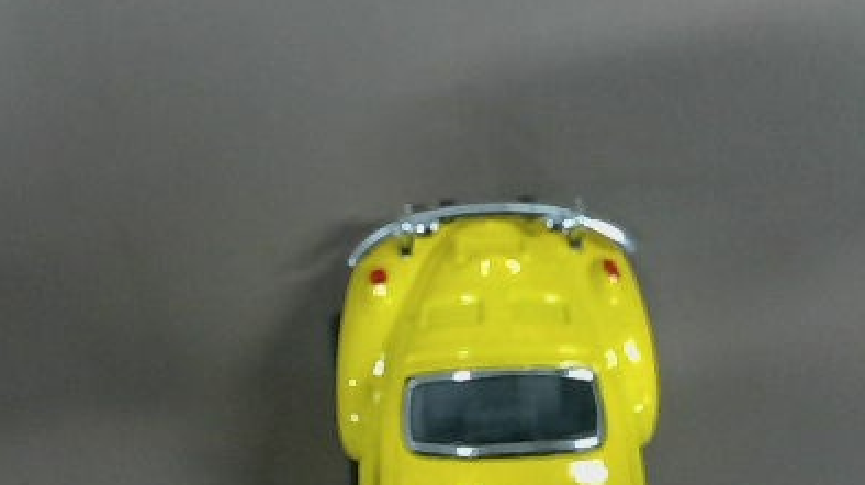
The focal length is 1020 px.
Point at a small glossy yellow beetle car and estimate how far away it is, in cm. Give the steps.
Location: (495, 347)
Opposite edges: (358, 482), (644, 482)
Apparent size = 644 - 358 = 286 px
Physical size ≈ 3.9 cm
Distance = focal length * physical size / apparent size = 1020 * 3.9 / 286 = 13.9 cm
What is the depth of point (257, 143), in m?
0.155
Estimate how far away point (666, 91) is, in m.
0.156
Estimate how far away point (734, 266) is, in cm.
16.4
